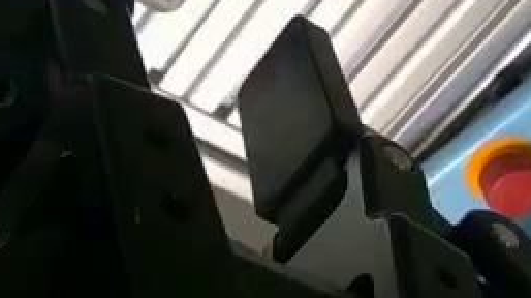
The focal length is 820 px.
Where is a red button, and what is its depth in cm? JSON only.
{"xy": [513, 181], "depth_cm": 36.8}
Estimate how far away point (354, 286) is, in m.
0.10
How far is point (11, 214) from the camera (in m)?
0.10
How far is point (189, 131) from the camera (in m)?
0.09
